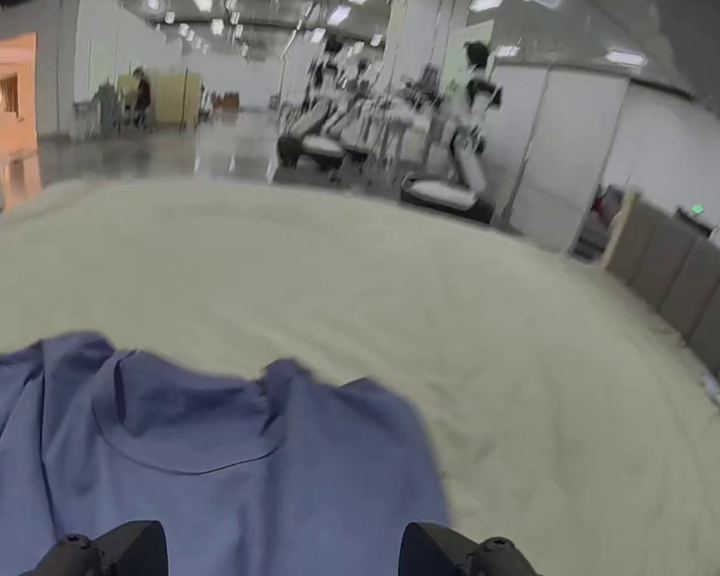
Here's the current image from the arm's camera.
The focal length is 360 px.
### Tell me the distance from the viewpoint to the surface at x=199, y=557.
14.1 cm

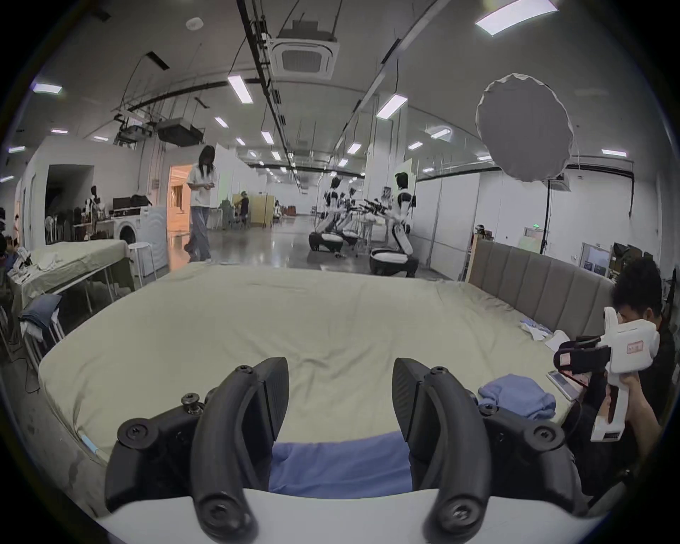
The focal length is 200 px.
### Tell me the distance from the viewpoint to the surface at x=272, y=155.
754.8 cm

